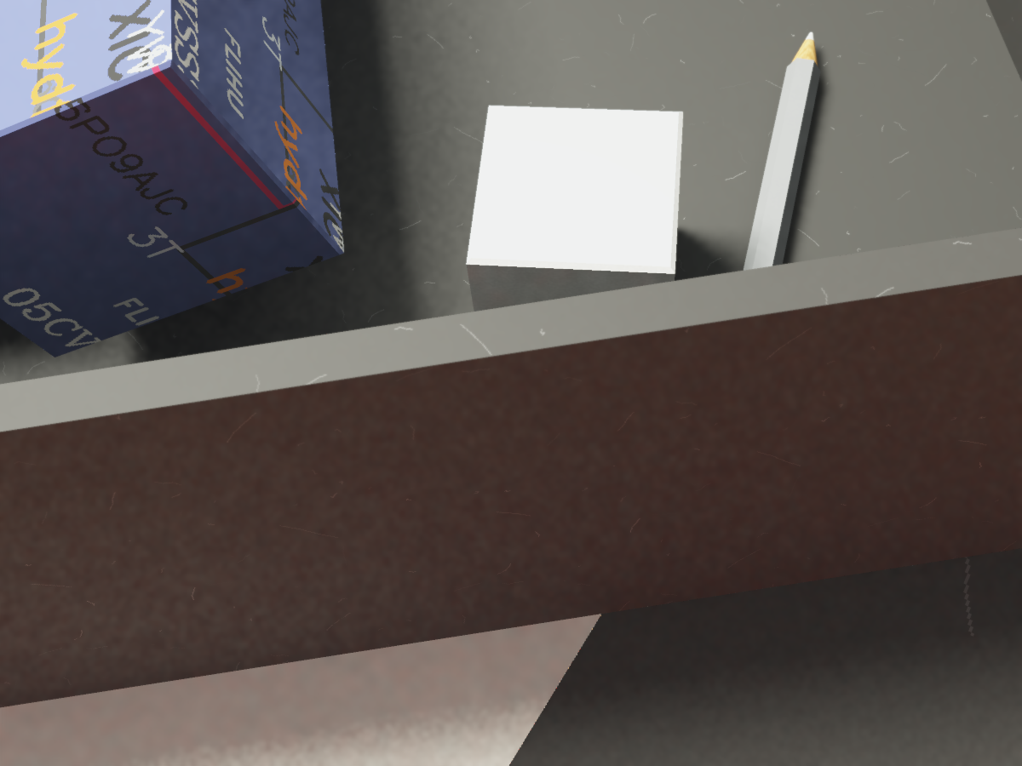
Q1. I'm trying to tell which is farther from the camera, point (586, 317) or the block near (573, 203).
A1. the block near (573, 203)

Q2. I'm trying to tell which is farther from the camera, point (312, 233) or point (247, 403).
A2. point (312, 233)

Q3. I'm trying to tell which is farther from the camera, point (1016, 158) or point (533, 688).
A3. point (1016, 158)

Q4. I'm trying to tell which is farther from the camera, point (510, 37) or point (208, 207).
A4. point (510, 37)

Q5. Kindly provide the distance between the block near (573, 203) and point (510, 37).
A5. about 0.110 m

